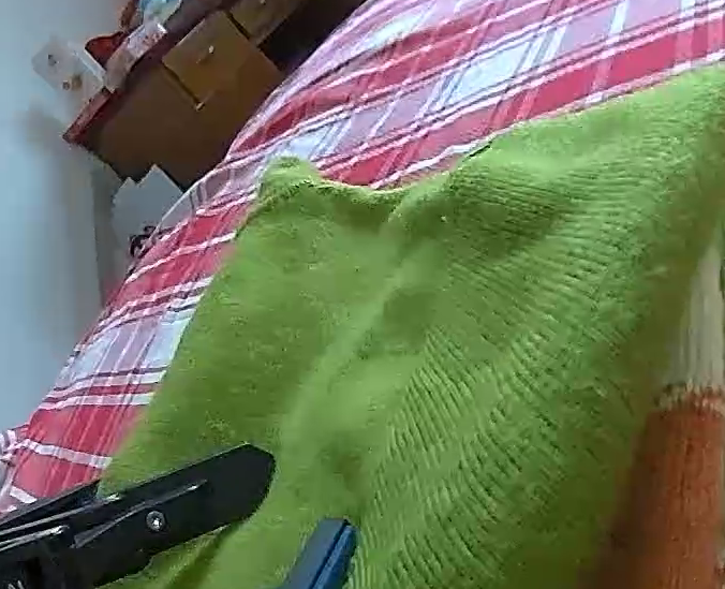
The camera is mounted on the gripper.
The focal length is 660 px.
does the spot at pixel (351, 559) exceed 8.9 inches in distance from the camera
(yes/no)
no

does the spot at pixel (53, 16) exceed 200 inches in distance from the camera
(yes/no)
no

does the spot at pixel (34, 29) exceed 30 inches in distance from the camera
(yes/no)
yes

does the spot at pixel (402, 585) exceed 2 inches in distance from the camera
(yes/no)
yes

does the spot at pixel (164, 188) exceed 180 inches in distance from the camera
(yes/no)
no

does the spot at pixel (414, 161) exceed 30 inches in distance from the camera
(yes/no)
no

